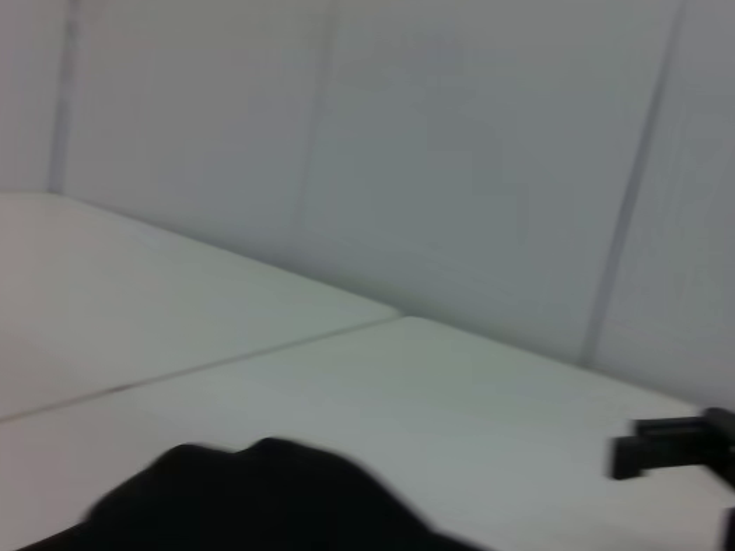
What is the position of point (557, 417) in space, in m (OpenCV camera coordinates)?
(0.157, 0.118, 0.714)

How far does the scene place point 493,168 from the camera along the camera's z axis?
0.933 meters

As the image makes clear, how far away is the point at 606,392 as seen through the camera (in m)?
0.827

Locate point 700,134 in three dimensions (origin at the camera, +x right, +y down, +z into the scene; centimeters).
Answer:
(31.7, -13.4, 84.3)

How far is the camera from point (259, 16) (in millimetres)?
1026

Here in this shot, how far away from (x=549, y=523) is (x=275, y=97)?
0.675 meters

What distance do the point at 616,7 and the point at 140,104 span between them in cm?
59.4

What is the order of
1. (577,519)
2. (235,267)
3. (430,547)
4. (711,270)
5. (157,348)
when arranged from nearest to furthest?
(430,547) < (577,519) < (157,348) < (711,270) < (235,267)

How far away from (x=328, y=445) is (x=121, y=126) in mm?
720

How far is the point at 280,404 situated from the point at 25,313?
0.231 m

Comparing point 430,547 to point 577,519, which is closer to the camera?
point 430,547

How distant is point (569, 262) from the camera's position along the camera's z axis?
0.908m

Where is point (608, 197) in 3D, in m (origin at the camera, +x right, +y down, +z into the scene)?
(0.244, -0.079, 0.885)

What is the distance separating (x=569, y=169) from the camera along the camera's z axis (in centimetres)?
89.9

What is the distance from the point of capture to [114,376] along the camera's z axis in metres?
0.587

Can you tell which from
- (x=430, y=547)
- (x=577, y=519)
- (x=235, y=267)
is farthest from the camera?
(x=235, y=267)

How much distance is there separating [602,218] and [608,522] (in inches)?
16.80

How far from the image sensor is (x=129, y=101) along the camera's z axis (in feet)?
3.663

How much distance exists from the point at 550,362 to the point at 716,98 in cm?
29.8

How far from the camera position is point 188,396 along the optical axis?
1.913 ft

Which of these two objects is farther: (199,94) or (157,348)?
(199,94)

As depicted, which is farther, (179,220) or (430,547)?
(179,220)

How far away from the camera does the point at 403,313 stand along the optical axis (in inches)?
38.33
